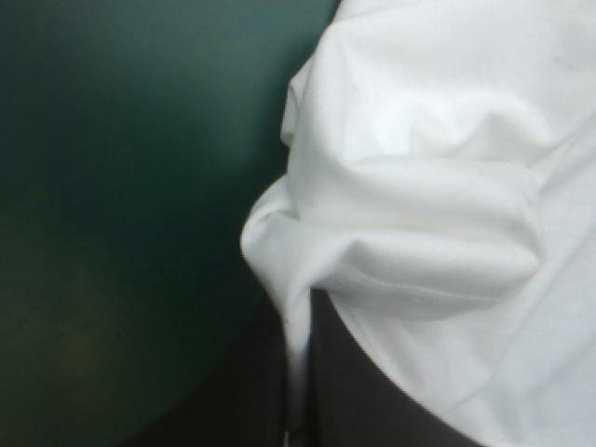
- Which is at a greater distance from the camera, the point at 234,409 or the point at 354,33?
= point at 354,33
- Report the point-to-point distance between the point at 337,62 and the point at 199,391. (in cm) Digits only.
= 9.6
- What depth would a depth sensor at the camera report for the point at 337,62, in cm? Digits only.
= 13.3
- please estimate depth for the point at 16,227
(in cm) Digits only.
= 13.4
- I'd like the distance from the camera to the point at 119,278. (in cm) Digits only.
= 14.3
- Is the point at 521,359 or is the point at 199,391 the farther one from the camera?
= point at 521,359
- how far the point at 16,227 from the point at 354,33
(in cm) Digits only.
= 11.2
